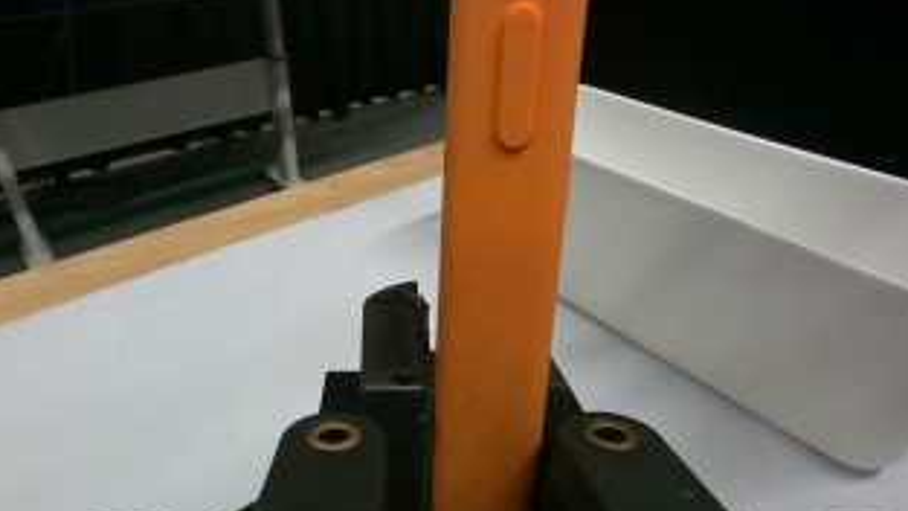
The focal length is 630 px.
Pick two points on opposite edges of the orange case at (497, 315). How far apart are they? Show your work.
Actual span ~ 1.3 cm
Edges: (438, 313), (551, 318)
Apparent span = sqrt((551 - 438)**2 + (318 - 313)**2) = 113 px
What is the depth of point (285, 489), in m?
0.06
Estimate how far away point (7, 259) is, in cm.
167.9
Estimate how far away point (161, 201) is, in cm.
193.1
